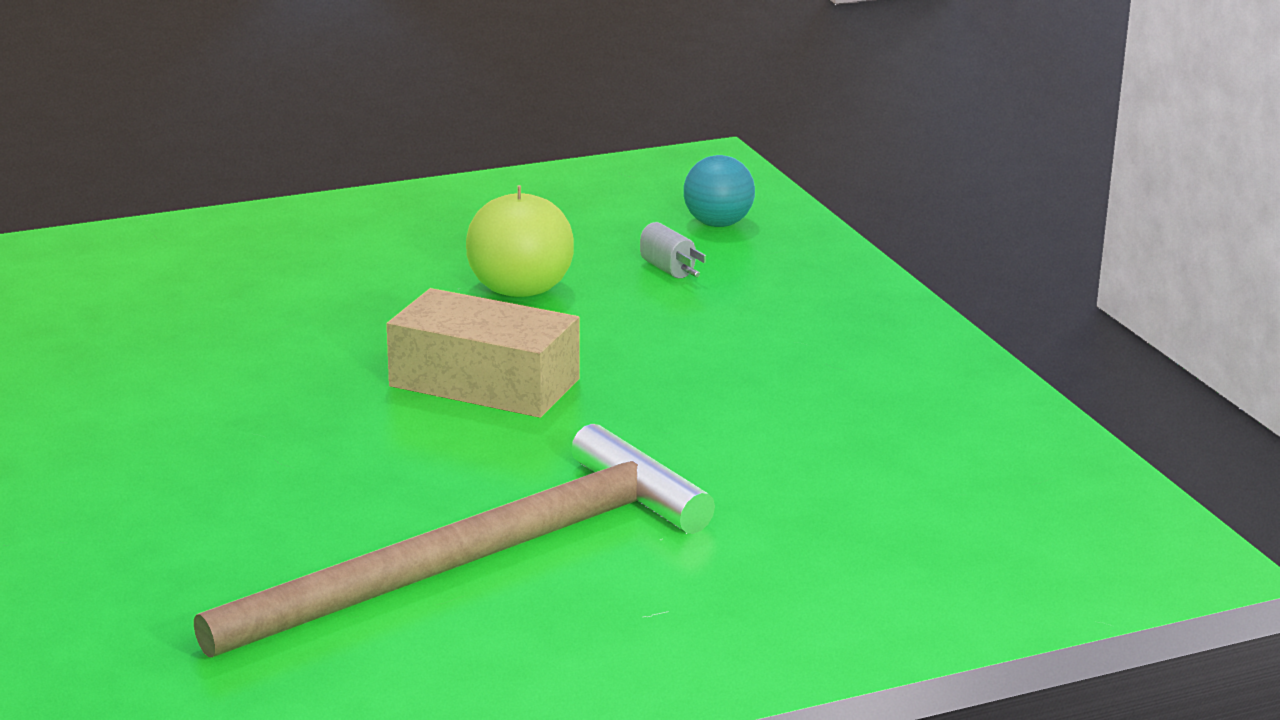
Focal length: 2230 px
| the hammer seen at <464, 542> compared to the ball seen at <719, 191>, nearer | the hammer |
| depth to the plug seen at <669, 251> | 1.66 m |
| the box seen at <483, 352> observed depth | 1.47 m |
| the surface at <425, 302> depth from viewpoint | 1.52 m |
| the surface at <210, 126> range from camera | 3.90 m |
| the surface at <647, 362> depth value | 1.55 m |
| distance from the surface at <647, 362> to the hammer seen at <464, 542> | 0.30 m |
